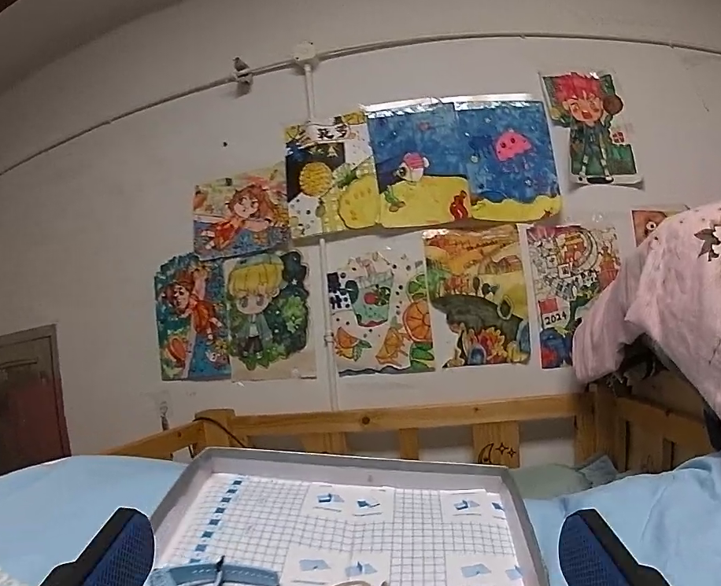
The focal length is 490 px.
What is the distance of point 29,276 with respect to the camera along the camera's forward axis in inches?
60.74

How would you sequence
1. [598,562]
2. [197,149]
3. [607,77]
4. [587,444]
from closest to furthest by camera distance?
[598,562] < [587,444] < [607,77] < [197,149]

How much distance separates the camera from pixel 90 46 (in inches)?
62.87

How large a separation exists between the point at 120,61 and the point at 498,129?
4.542ft

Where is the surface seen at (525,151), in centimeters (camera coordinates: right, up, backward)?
(45.0, 40.4, -125.0)

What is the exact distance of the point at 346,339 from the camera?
4.246ft

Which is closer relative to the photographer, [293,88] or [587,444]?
[587,444]

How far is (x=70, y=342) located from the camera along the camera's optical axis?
58.09 inches

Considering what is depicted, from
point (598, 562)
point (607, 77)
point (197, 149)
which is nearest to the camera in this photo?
point (598, 562)

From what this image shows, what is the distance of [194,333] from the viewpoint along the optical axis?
1.381m

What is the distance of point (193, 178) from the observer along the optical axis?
142.8 centimetres

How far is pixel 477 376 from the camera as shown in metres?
1.224

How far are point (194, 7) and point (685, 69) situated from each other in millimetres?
1683

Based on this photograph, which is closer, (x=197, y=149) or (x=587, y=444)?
(x=587, y=444)

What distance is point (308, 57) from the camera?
1.362 m

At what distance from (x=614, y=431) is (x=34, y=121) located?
234.4 centimetres

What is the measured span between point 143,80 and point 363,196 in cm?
95.6

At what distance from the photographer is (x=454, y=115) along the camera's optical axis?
1295 mm

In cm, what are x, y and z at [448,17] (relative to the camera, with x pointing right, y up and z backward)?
(27.0, 87.4, -132.3)

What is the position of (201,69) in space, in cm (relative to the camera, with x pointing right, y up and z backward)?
(-52.4, 78.0, -146.4)

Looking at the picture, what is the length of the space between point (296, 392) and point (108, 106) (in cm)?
126.5

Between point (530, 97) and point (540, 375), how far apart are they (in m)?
0.785

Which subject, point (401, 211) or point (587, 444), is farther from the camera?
point (401, 211)
